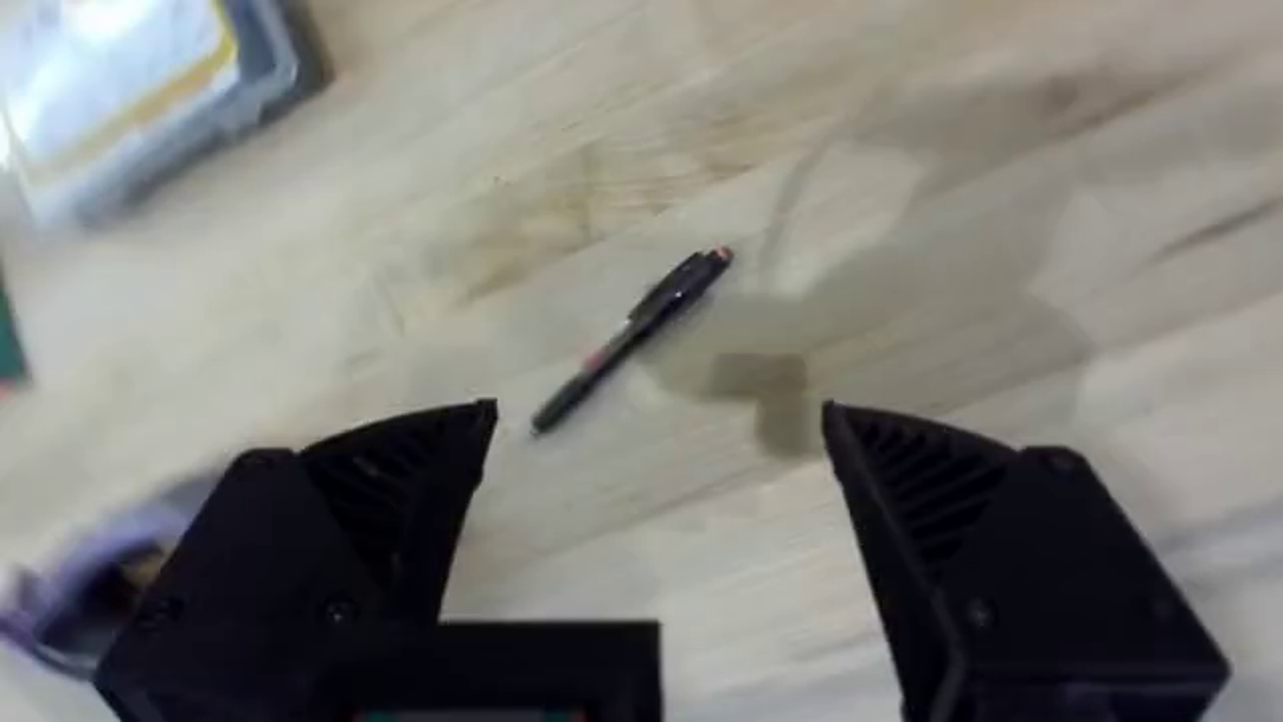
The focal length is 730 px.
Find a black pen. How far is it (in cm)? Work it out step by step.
Pixel: (702, 269)
Edge pixels: (531, 422), (726, 249)
Span in pixels = √((726 - 531)² + (422 - 249)²) = 261 px
Real span ≈ 13.2 cm
Distance = focal length · real span / span in pixels = 730 · 13.2 / 261 = 36.9 cm
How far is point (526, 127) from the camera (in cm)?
36.4
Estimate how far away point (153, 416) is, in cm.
45.1
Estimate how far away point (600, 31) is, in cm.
34.9
